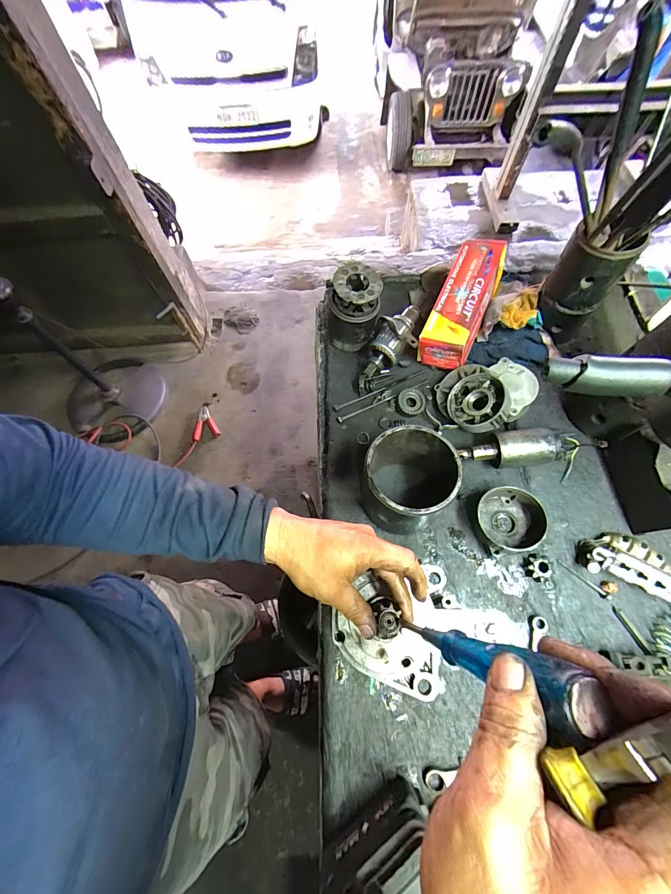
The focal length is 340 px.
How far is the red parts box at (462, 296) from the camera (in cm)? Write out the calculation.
Edge pixels: (490, 239), (434, 367)
Physical size ≈ 22.3 cm
Size in the image = √((490 − 434)² + (367 − 239)²) = 140 px
Distance from the camera = focal length × physical size / size in the image = 340 × 22.3 / 140 = 54.2 cm
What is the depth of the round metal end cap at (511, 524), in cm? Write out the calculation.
Edge pixels: (475, 520), (547, 520)
Physical size ≈ 9.2 cm
Size in the image = 547 − 475 = 72 px
Distance from the camera = focal length × physical size / size in the image = 340 × 9.2 / 72 = 43.4 cm
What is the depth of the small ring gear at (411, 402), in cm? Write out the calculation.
Edge pixels: (396, 402), (426, 402)
Physical size ≈ 4.6 cm
Size in the image = 426 − 396 = 30 px
Distance from the camera = focal length × physical size / size in the image = 340 × 4.6 / 30 = 52.1 cm
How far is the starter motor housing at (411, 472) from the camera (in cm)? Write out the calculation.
Edge pixels: (410, 424), (410, 533)
Physical size ≈ 13.9 cm
Size in the image = 533 − 424 = 109 px
Distance from the camera = focal length × physical size / size in the image = 340 × 13.9 / 109 = 43.4 cm
